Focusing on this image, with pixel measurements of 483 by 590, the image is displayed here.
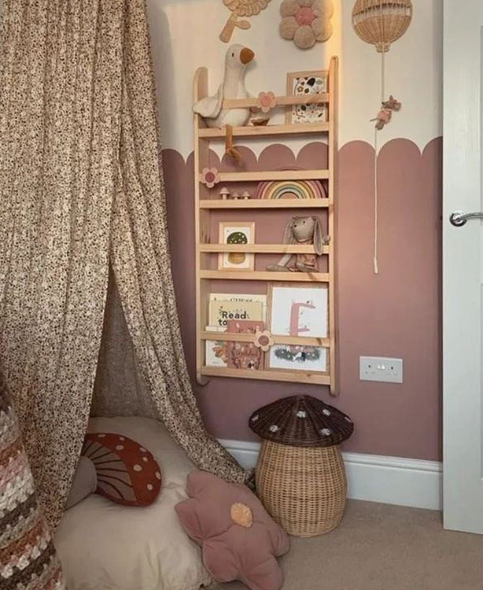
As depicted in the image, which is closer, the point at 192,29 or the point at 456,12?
the point at 456,12

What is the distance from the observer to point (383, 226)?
8.26ft

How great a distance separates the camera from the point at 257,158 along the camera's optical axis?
2633mm

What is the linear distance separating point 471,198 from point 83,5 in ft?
4.53

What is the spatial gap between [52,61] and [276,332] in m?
1.24

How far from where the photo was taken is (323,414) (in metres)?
2.43

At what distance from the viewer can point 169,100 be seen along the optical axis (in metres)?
2.71

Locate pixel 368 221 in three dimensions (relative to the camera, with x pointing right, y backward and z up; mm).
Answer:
(465, -2535, 272)

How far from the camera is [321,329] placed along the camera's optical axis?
101 inches

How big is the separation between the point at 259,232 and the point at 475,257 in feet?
2.63

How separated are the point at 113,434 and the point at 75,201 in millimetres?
796

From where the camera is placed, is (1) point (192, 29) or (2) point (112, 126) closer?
(2) point (112, 126)

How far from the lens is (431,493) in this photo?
2564mm

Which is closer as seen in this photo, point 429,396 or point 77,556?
point 77,556

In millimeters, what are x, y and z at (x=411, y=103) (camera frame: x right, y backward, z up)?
(605, -2447, 682)

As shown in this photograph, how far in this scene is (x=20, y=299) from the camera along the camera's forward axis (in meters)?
2.04

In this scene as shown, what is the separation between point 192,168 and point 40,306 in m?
0.95

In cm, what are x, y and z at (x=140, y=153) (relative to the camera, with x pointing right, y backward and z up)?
(-34, -231, 48)

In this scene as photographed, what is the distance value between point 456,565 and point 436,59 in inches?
66.0

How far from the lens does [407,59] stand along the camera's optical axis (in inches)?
95.8

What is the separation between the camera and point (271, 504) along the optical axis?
2396 mm
